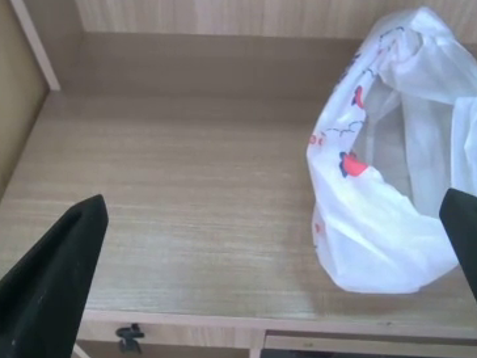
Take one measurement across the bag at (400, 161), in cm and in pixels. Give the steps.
Physical size ≈ 28.3 cm
Endpoints: (369, 35), (430, 282)
Size in pixels = √((430 − 369)² + (282 − 35)²) = 254 px
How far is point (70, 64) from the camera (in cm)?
64.6
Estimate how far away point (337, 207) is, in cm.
38.9
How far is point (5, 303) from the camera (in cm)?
8.9
